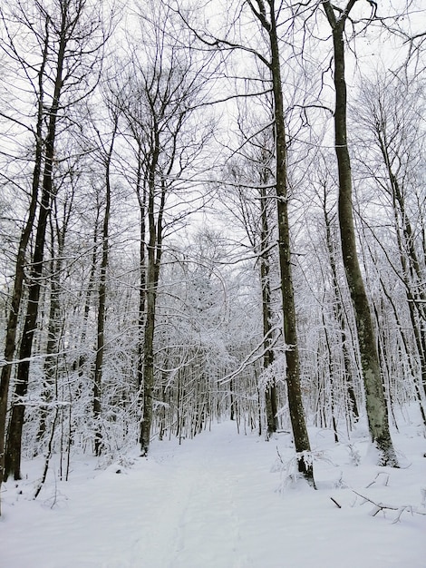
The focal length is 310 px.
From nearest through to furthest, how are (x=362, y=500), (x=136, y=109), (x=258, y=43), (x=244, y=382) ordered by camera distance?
(x=362, y=500) → (x=258, y=43) → (x=136, y=109) → (x=244, y=382)

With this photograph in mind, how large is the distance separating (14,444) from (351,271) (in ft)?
25.9

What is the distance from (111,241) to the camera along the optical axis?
10477mm

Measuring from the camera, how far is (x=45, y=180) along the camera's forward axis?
7.75 m

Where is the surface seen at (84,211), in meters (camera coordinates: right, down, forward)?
(-4.77, -2.68, 11.70)

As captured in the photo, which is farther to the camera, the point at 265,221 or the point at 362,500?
the point at 265,221

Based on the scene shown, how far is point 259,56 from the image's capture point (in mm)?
5422

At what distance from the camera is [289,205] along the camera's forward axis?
23.9 ft

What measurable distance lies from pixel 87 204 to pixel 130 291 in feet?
15.0

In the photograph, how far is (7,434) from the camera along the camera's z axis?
27.2ft

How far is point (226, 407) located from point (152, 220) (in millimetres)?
31916

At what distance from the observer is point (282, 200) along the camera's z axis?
17.4ft

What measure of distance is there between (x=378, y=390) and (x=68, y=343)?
10.9 m

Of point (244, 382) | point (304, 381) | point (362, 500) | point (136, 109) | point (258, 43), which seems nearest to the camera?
point (362, 500)

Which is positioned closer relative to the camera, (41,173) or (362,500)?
(362,500)

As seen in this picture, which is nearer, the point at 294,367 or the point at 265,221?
the point at 294,367

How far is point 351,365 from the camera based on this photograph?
43.2ft

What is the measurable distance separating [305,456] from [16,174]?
6.00m

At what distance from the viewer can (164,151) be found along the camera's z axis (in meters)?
10.1

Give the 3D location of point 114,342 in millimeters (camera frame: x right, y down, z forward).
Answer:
(-3771, 2242, 12055)

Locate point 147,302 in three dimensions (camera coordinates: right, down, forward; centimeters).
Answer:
(-194, 55, 927)

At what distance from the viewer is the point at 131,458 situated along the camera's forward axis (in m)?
7.58

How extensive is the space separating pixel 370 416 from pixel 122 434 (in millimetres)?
8494
